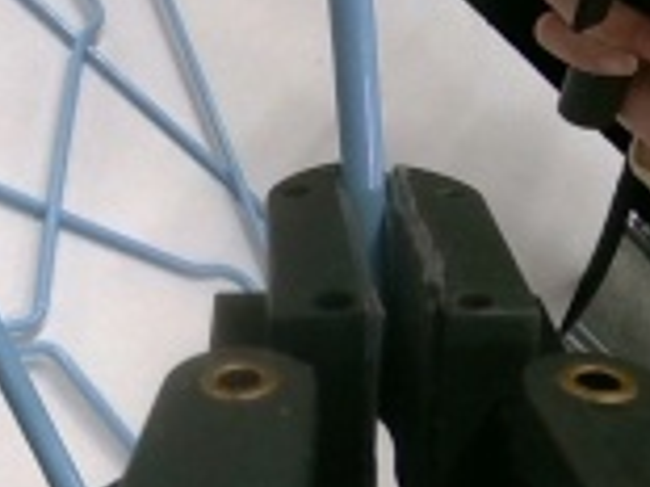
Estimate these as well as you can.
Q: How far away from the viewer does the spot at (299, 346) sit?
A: 8.8 cm
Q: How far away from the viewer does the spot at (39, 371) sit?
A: 29.8 cm
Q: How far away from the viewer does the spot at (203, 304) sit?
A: 34.8 cm
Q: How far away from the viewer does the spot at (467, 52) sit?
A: 52.7 cm
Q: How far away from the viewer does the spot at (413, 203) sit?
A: 10.9 cm
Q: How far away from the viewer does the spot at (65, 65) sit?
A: 36.9 cm
